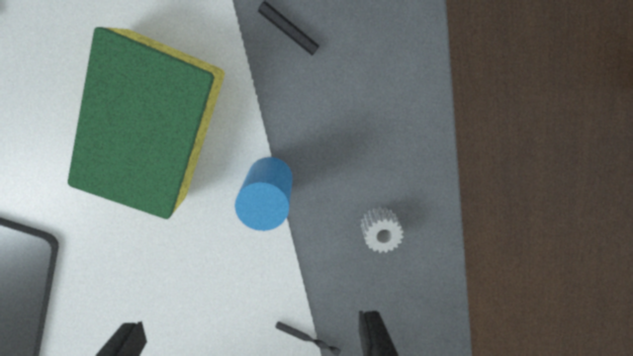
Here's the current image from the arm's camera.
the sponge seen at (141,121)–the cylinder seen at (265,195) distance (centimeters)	9
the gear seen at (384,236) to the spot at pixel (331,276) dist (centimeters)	6
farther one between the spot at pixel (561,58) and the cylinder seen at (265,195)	spot at pixel (561,58)
